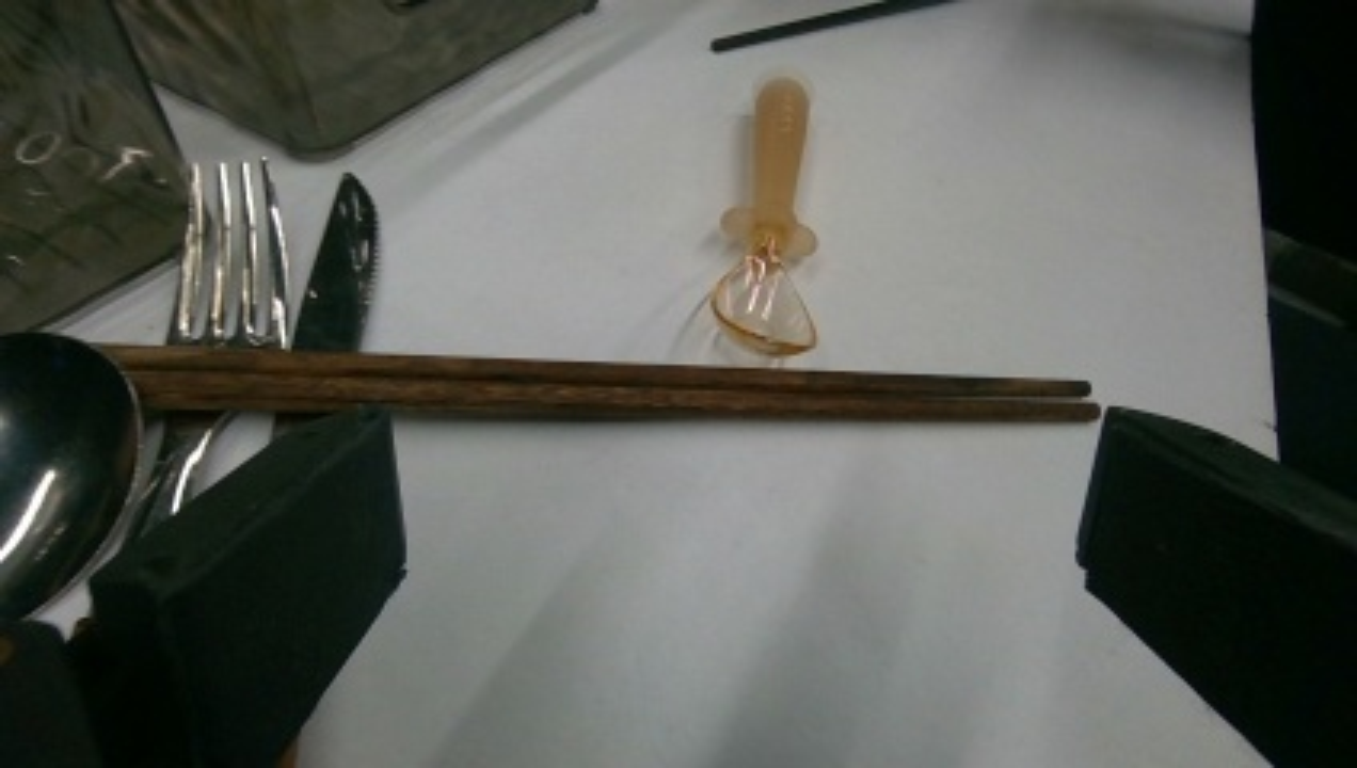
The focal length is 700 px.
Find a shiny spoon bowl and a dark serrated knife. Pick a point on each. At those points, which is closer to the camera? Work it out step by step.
Shiny spoon bowl: pixel (56, 459), depth ~ 11.7 cm
Dark serrated knife: pixel (334, 267), depth ~ 17.0 cm
Compare the depths: 11.7 < 17.0
Closer: shiny spoon bowl
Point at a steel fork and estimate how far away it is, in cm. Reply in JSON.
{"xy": [225, 254], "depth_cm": 16.6}
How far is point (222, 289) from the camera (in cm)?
16.0
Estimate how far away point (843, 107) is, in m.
0.263
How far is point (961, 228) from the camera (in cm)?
22.5
